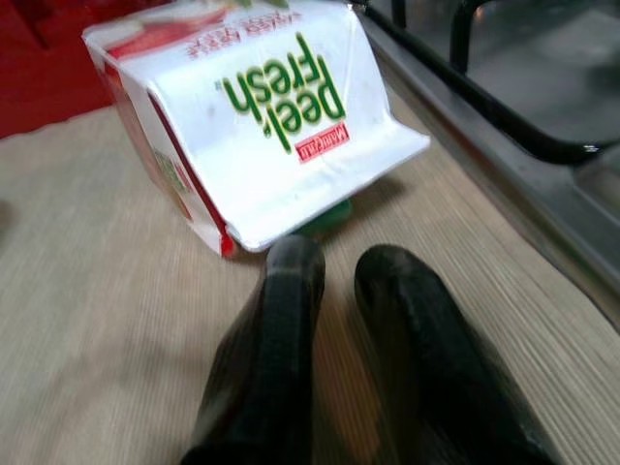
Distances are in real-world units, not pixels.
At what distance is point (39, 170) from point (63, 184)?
0.141ft

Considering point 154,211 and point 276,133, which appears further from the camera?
point 154,211

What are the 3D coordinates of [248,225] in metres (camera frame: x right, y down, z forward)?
(-0.017, -0.001, 0.109)

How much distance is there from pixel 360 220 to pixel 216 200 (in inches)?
2.01

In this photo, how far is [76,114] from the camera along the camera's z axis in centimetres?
30.5

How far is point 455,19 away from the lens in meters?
0.19

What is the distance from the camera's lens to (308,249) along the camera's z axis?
0.10 meters

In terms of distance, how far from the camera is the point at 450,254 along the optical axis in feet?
0.38

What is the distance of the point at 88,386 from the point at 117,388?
0.033 ft

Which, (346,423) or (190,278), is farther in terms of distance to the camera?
(190,278)

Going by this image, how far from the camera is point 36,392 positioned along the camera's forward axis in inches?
4.44

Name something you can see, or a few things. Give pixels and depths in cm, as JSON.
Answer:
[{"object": "carton", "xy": [253, 136], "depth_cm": 11.2}]

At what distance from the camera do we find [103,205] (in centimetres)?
18.7

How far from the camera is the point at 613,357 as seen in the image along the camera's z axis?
3.39 inches

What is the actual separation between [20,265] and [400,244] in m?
0.16

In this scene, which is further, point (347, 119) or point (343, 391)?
point (347, 119)

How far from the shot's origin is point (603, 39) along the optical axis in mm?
179

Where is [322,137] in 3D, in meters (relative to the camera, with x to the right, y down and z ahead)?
(0.004, -0.029, 0.122)
